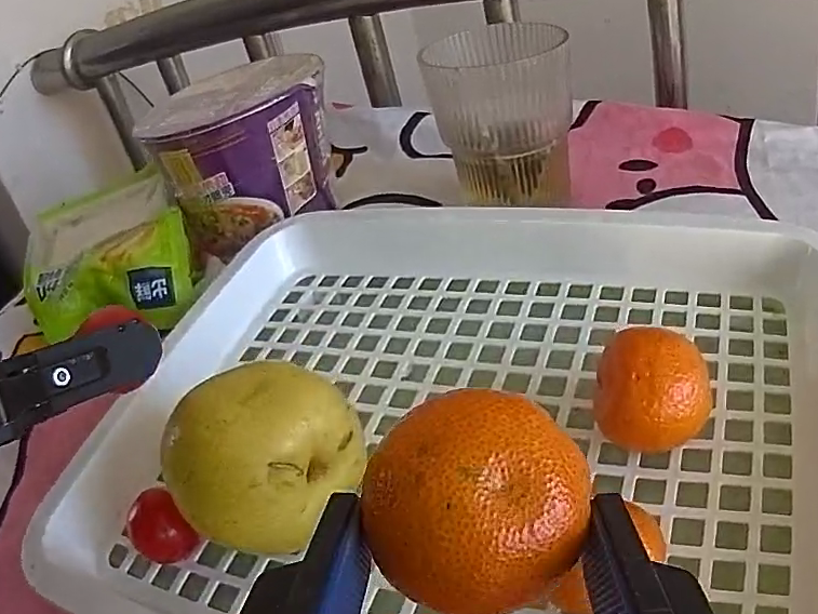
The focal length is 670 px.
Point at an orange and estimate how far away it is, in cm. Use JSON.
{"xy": [475, 504], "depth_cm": 10.3}
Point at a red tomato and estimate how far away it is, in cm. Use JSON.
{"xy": [163, 537], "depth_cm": 22.6}
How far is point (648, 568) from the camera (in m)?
0.09
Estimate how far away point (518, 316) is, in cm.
31.3
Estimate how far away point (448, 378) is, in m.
0.29
